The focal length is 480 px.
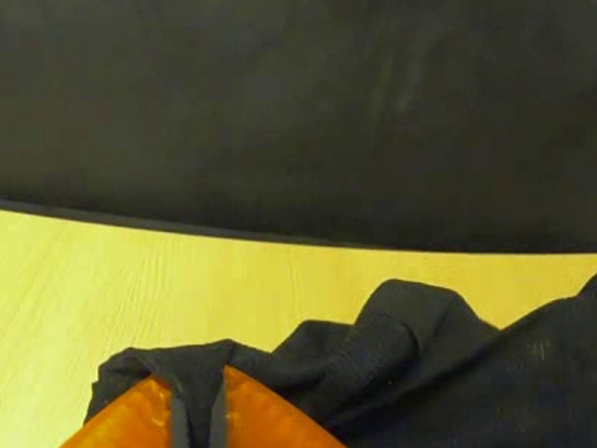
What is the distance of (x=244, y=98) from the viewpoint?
0.42 m

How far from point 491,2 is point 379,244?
317 mm

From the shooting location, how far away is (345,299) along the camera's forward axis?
39.1 cm

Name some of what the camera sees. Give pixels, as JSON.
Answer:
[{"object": "black knitted garment", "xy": [534, 428]}]

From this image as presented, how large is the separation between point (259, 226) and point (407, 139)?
188 millimetres

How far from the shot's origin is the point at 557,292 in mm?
442

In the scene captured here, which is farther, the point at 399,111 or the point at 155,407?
the point at 399,111

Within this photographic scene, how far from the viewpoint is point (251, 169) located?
46.3 cm

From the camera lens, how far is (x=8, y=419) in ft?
0.75

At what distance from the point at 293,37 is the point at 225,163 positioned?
0.508ft

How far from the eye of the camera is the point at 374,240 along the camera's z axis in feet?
1.74

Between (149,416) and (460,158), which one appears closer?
(149,416)

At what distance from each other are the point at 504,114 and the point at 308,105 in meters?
0.21

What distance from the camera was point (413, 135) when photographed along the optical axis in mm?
453

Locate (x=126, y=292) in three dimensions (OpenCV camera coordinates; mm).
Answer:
(-132, 63, 346)

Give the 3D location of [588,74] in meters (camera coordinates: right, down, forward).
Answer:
(0.330, -0.167, 0.422)

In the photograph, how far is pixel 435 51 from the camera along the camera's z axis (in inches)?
15.76

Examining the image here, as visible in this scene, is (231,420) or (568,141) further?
(568,141)
